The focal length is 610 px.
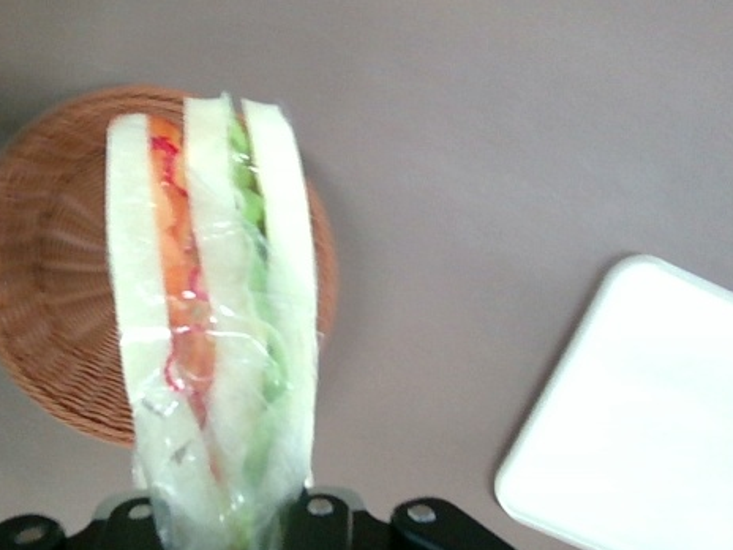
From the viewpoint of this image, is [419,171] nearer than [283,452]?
No

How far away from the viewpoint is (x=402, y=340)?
552 millimetres

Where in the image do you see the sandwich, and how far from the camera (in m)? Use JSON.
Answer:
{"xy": [220, 335], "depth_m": 0.126}

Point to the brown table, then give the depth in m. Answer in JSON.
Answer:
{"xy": [523, 51], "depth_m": 0.502}

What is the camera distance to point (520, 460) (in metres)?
0.579

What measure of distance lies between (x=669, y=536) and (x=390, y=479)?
0.869ft

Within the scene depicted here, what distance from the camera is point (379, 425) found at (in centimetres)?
56.9

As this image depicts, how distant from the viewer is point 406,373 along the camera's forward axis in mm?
559

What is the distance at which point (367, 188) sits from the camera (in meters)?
0.521

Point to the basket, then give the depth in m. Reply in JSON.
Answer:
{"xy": [49, 288], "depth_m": 0.514}

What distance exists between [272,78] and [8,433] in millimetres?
409

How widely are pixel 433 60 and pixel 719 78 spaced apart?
23.5cm

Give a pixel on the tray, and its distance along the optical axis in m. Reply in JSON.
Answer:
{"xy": [681, 446], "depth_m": 0.582}

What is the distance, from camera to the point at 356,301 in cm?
54.2

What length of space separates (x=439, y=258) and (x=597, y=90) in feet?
0.620

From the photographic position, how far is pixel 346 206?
1.716 ft

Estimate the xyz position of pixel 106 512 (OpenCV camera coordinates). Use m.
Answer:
(-0.049, 0.045, 0.114)

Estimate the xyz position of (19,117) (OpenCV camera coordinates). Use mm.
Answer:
(-295, -134, 494)

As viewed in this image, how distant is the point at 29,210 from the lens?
0.485 meters
